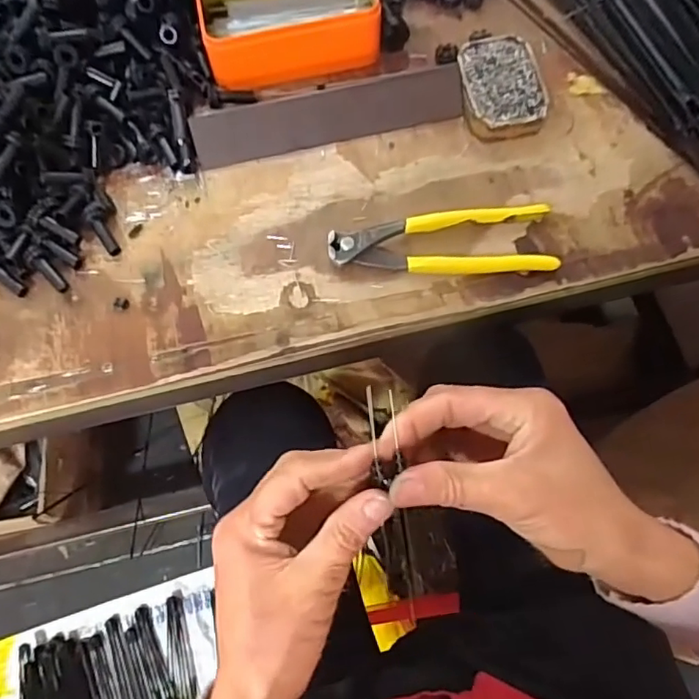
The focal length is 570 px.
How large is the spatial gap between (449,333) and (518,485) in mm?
262

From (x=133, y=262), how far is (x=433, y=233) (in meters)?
0.23

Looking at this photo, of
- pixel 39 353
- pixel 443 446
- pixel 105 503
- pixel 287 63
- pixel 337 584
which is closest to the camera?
pixel 337 584

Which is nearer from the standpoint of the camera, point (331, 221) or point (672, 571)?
point (672, 571)

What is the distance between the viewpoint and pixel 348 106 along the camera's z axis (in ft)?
1.53

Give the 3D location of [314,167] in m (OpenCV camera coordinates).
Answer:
(-0.028, -0.145, 0.466)

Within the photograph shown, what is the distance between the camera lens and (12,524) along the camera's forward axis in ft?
2.89

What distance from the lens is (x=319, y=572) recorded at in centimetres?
25.8

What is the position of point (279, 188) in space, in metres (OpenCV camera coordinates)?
(-0.056, -0.128, 0.461)

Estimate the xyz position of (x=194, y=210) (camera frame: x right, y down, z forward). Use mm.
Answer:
(-123, -109, 456)

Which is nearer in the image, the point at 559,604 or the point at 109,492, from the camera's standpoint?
the point at 559,604

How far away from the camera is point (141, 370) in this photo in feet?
1.33

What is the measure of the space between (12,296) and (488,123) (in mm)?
385

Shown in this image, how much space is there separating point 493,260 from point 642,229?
0.12 metres

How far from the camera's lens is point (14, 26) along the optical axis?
450 mm

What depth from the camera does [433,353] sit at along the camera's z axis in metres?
0.51

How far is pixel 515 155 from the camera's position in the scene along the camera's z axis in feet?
1.52

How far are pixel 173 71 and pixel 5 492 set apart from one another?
28.18 inches

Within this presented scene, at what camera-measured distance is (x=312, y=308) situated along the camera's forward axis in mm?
421

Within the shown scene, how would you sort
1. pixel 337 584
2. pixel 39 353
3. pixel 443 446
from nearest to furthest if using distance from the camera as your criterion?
pixel 337 584 → pixel 443 446 → pixel 39 353

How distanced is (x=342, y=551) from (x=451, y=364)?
0.924 feet

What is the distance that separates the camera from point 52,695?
0.94 meters
